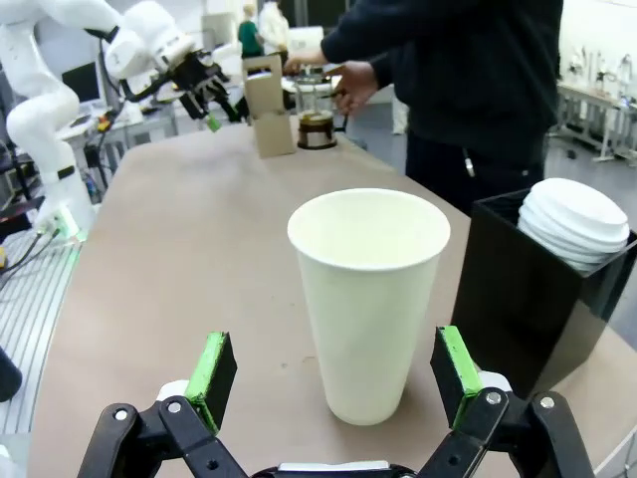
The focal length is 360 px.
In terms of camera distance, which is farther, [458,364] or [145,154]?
[145,154]

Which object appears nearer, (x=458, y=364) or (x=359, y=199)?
(x=458, y=364)

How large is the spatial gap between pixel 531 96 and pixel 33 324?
1.024 meters

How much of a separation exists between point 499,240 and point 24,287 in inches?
37.44

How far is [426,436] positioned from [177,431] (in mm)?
223

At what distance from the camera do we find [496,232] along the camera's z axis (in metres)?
0.242

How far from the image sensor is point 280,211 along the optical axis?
57.5 centimetres

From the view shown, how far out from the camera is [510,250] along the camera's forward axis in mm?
231

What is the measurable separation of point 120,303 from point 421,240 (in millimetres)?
365

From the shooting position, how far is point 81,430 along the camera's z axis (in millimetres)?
249

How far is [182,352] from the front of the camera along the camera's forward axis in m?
0.335

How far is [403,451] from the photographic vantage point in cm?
23.5

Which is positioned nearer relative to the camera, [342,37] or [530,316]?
[530,316]

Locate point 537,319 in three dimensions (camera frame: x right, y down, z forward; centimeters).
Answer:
(15.2, 4.9, 21.6)

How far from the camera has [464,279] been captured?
11.45 inches

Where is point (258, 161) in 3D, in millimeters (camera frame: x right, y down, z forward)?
(-135, -193, 794)

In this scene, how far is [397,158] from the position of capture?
3334mm

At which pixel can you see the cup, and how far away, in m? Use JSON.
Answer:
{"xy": [369, 299], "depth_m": 0.172}
